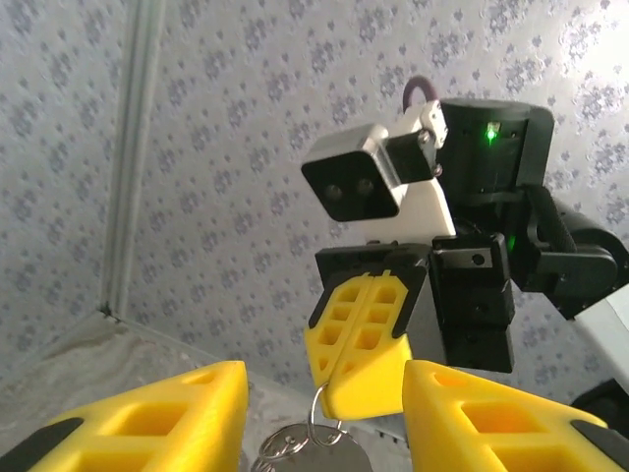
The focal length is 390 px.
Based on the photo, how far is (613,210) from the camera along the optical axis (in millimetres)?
598

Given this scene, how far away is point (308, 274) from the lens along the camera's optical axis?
75.5 cm

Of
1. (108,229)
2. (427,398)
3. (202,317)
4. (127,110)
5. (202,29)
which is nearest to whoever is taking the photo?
(427,398)

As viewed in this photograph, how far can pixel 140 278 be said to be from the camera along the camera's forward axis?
847 millimetres

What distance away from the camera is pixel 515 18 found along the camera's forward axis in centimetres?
53.5

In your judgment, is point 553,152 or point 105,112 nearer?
point 553,152

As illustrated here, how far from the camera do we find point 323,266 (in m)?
0.227

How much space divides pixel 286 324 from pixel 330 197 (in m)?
0.647

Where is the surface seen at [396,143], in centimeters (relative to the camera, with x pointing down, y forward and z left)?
(-4.2, 17.4, -3.5)

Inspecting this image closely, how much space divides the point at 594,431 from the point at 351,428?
0.787m

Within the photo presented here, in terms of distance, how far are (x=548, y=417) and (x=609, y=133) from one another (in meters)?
0.657

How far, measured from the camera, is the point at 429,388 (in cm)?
7.5

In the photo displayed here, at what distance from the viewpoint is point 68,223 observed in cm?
66.7

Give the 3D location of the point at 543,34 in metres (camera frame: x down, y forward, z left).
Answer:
(-0.283, 0.535, -0.314)

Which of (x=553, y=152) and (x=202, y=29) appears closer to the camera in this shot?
(x=553, y=152)

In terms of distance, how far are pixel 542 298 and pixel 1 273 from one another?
2.868 feet

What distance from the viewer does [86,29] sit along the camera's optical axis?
55.6cm

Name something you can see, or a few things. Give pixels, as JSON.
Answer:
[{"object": "keyring", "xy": [316, 418]}]
